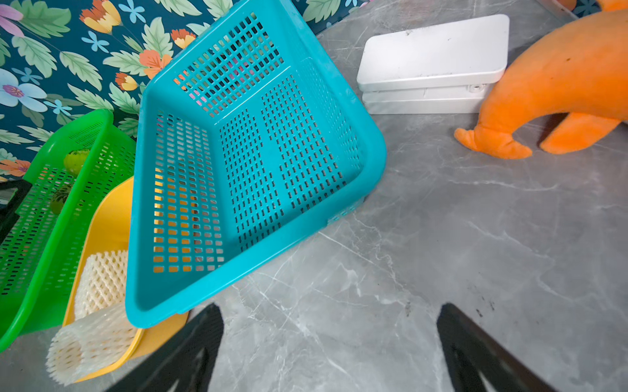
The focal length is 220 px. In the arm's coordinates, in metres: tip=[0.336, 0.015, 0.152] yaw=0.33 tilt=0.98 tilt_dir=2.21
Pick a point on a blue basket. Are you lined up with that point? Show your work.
Blue basket: at (373, 159)
Going straight down, the gripper lands at: (385, 310)
Error right in the picture ≈ 0.022 m (as if seen from straight overhead; perspective puts the point's pixel left of the landing spot)
Error up in the picture ≈ 0.091 m
Picture right, in the arm's axes = (cos(yaw), sin(yaw)) = (cos(0.33), sin(0.33)) = (0.946, 0.324)
Picture up, in the arm's axes = (-sin(yaw), cos(yaw)) = (-0.324, 0.946)
Move = error right × picture right + error up × picture up = 0.022 × (0.946, 0.324) + 0.091 × (-0.324, 0.946) = (-0.009, 0.093) m
New position = tip + move = (0.336, 0.015) + (-0.009, 0.093) = (0.327, 0.108) m
Length of the move = √((-0.009)² + 0.093²) = 0.093 m
Lined up (within 0.02 m)? 0.093 ≥ 0.02, so no
